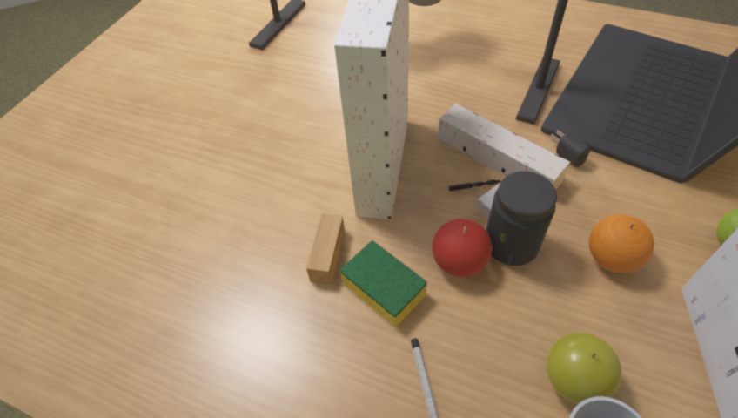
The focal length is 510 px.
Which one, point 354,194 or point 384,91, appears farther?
point 354,194

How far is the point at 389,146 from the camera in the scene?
583 mm

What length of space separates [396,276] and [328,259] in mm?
87

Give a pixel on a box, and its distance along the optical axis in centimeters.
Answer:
(498, 145), 71.4 centimeters

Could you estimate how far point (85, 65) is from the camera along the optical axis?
94.7 centimetres

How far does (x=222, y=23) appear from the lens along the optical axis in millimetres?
1006

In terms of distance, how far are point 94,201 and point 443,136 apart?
1.732 ft

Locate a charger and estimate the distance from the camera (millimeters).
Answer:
(571, 148), 719 millimeters

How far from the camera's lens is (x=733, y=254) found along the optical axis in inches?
20.37

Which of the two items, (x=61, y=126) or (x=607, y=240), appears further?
(x=61, y=126)

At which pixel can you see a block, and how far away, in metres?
(325, 249), 0.636 metres

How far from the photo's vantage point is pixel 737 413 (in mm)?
501

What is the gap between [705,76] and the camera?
820mm

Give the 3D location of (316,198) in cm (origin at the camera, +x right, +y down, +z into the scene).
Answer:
(-7.6, -1.6, 73.0)

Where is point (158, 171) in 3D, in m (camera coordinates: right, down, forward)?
(-0.322, -0.058, 0.778)

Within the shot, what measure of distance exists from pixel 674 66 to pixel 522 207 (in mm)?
491

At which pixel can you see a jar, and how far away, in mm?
(520,217), 565 mm

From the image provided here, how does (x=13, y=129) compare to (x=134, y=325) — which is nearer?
(x=134, y=325)

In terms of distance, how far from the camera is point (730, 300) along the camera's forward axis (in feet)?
1.702

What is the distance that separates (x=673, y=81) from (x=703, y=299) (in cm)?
41.1

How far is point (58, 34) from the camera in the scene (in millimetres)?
2265
